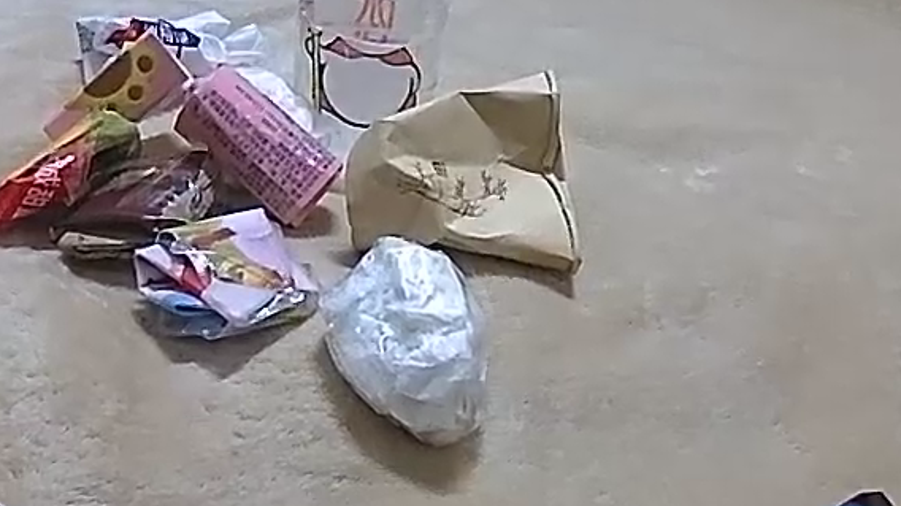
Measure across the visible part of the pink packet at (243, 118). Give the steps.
True size ≈ 6.5 cm
Endpoints: (198, 76), (325, 195)
Size in pixels = √((325 − 198)² + (195 − 76)²) = 174 px
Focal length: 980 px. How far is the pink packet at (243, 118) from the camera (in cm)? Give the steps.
Depth = focal length × true size ÷ size in pixels = 980 × 6.5 ÷ 174 = 36.6 cm
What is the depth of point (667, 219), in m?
0.414
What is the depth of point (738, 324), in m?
0.359
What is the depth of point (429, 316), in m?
0.282
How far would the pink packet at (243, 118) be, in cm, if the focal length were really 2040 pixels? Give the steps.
Depth = focal length × true size ÷ size in pixels = 2040 × 6.5 ÷ 174 = 76.2 cm
